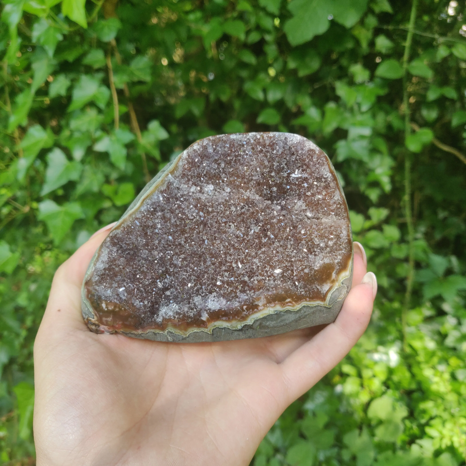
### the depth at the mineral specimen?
186 millimetres.

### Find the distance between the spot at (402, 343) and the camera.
Close to 262 millimetres.

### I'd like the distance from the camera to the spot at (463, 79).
It's about 225 millimetres away.

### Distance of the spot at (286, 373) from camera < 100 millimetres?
no

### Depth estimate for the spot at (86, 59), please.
The spot at (86, 59) sits about 204 millimetres away.

